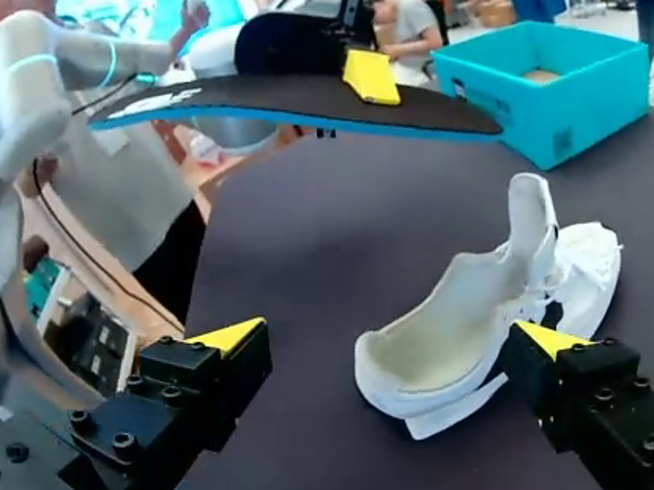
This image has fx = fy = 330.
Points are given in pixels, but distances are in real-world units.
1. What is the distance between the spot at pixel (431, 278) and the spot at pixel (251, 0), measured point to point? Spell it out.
six hundred twenty centimetres
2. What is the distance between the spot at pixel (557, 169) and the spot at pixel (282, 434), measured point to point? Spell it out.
fifty-two centimetres
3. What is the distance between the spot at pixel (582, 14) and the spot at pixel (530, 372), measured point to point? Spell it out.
five hundred thirty-five centimetres
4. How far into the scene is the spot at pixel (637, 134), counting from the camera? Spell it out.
thirty-five centimetres
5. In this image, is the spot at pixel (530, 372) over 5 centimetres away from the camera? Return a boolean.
true
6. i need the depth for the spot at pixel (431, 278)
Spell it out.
thirty-nine centimetres
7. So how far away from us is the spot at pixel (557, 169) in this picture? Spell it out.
forty centimetres
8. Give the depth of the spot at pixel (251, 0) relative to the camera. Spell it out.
four hundred sixty-one centimetres
